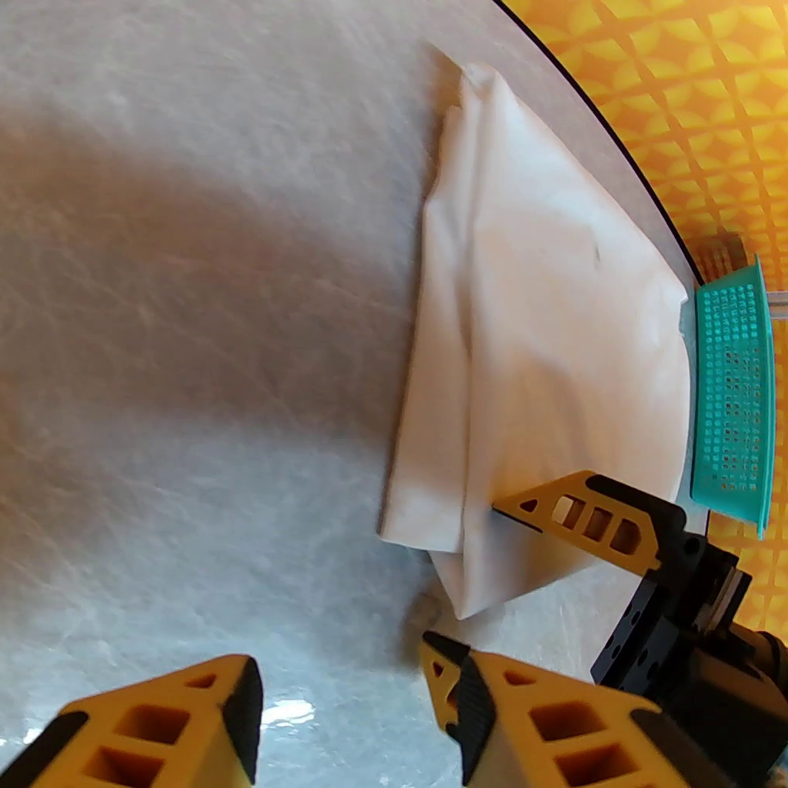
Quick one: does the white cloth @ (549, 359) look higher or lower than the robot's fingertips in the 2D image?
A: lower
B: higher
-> B
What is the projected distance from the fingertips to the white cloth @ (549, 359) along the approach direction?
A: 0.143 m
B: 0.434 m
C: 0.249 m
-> A
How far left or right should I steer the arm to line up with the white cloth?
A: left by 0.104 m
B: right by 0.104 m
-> B
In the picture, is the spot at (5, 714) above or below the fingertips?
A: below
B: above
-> A
